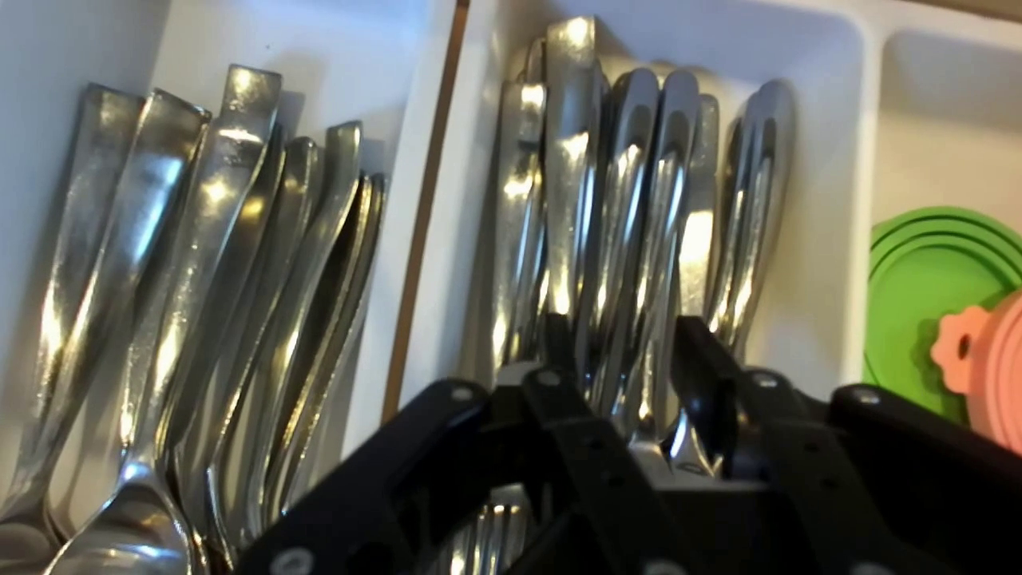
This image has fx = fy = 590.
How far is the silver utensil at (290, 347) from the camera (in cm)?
18.4
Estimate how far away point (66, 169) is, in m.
0.19
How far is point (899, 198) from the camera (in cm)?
21.8
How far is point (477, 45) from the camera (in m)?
0.17
